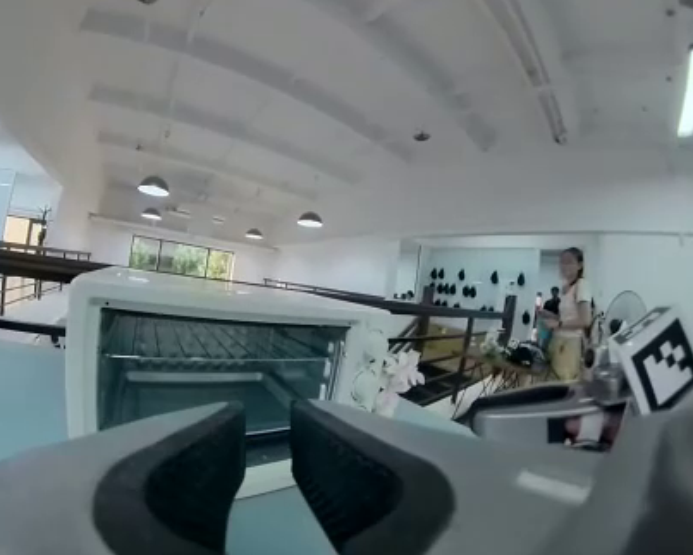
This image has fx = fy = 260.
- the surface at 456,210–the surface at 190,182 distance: 5.029m
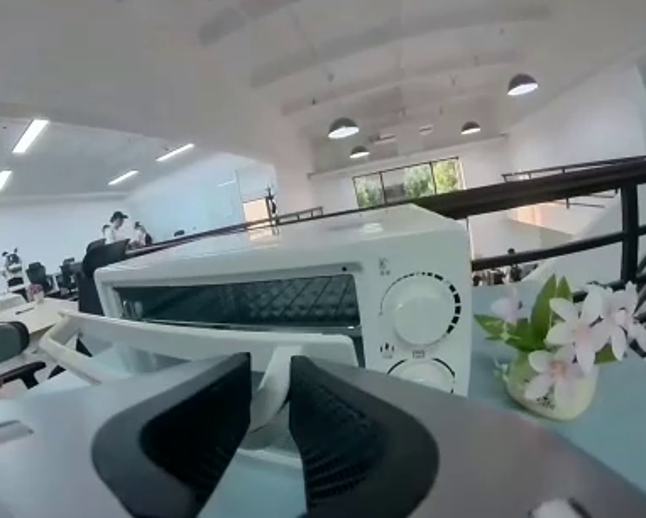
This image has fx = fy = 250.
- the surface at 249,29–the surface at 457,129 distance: 4.706m
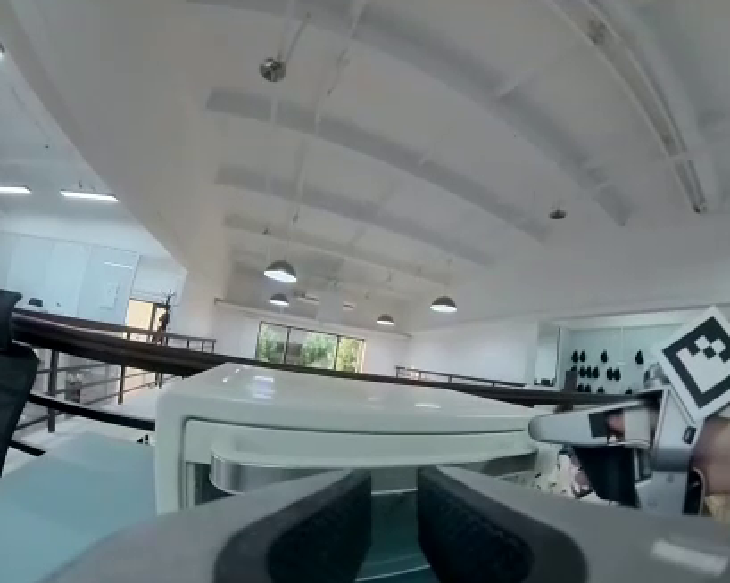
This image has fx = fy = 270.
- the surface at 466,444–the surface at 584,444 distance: 0.104m
